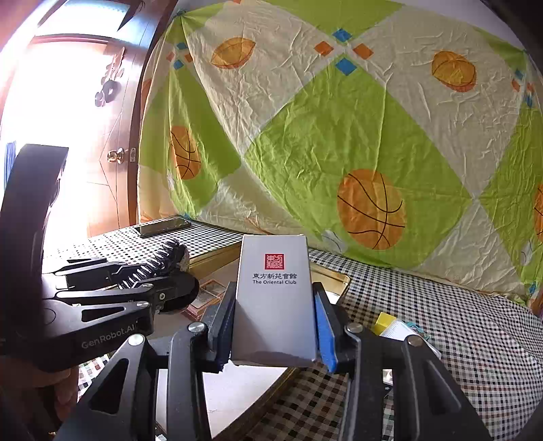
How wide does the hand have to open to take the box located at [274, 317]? around 4.0cm
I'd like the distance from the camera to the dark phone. around 52.0cm
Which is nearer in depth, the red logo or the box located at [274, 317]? the box
